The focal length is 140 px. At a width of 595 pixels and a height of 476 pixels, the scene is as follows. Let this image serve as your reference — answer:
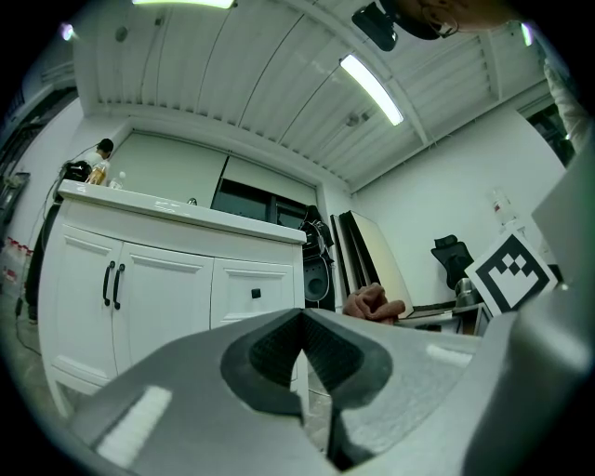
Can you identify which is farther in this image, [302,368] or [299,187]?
[299,187]

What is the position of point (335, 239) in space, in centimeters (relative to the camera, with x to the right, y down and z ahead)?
(58.2, 2.0, 218.8)

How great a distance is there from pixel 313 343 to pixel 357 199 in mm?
3332

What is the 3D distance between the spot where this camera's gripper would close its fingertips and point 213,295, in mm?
387

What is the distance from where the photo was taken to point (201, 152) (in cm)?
169.2

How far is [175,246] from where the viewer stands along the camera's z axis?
1.124 ft

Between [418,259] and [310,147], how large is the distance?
266.6cm

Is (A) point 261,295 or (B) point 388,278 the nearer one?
(A) point 261,295

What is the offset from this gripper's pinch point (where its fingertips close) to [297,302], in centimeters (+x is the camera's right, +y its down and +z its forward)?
(-1.4, 20.0, 41.0)

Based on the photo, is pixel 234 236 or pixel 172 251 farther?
pixel 234 236

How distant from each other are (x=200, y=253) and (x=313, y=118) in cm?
238.1

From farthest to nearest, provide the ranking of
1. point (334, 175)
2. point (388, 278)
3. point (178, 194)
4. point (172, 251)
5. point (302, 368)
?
point (334, 175), point (388, 278), point (178, 194), point (302, 368), point (172, 251)

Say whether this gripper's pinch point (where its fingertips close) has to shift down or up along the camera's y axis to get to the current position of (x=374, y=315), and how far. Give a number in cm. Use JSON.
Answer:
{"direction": "down", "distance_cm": 2.8}

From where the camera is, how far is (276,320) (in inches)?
3.45

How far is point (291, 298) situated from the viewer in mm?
512

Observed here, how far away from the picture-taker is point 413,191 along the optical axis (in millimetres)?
2037

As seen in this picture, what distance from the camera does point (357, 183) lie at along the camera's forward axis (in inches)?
115.39

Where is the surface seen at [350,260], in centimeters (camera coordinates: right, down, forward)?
(77.6, 34.3, 203.0)

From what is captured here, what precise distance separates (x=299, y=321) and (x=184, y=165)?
2381mm

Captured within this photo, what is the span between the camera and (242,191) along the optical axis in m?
1.954

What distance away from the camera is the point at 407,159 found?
83.66 inches

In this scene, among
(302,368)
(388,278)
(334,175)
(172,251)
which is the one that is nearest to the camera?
(172,251)

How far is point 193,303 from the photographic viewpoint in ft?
1.076

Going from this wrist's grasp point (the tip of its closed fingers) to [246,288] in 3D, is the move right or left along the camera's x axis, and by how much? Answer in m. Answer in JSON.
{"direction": "left", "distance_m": 0.181}

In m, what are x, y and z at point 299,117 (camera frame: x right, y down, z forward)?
(0.018, -1.837, 1.743)

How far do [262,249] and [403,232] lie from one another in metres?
2.559
